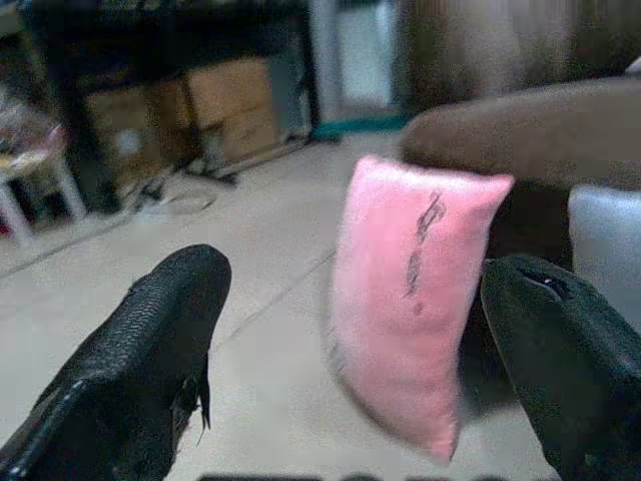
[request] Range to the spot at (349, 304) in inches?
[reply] about 23.0 inches
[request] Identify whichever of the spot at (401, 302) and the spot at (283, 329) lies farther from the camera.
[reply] the spot at (283, 329)
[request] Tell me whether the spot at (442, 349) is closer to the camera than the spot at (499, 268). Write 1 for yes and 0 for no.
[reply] 0
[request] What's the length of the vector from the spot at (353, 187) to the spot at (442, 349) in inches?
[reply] about 10.4 inches
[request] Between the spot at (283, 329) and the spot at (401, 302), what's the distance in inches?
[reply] about 14.8 inches
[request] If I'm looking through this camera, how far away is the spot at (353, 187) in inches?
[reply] about 24.5 inches
